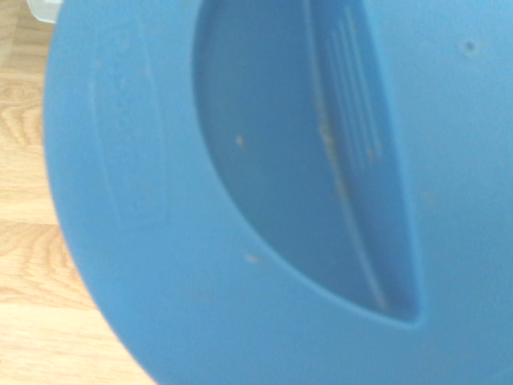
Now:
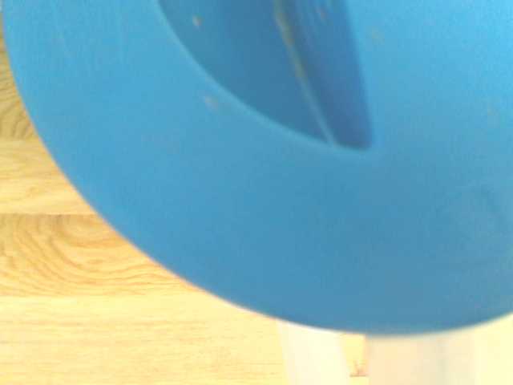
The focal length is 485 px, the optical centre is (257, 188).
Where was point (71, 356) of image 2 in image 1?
[126, 372]
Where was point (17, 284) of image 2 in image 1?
[77, 296]
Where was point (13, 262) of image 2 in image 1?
[75, 274]
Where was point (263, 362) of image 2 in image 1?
out of view
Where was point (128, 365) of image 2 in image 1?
out of view
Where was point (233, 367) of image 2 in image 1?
out of view
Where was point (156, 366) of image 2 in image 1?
out of view
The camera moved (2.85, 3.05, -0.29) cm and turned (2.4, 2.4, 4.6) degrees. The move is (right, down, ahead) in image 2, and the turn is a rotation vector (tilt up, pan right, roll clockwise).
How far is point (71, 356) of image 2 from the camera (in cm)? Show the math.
Same point in image 1: (126, 372)
Lens distortion: small
With the camera's turn undone = (126, 372) rotated by (-2.4, -2.4, -4.6) degrees = (118, 409)
Disparity in y = 409 − 356 = 53 px
Pixels from centre = 409 − 188 = 221 px
Depth = (focal length × move down − pixels from centre × move ahead) / disparity = (485 × 3.05 − 221 × (-0.29)) / 53 = (1479.25 − (-64.09)) / 53 = 1543.34 / 53 = 29.1 cm
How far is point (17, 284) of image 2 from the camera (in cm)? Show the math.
Same point in image 1: (77, 296)
Lens distortion: small
With the camera's turn undone = (77, 296) rotated by (-2.4, -2.4, -4.6) degrees = (62, 335)
Disparity in y = 335 − 284 = 51 px
Pixels from centre = 335 − 188 = 147 px
Depth = (focal length × move down − pixels from centre × move ahead) / disparity = (485 × 3.05 − 147 × (-0.29)) / 51 = (1479.25 − (-42.63)) / 51 = 1521.88 / 51 = 29.8 cm
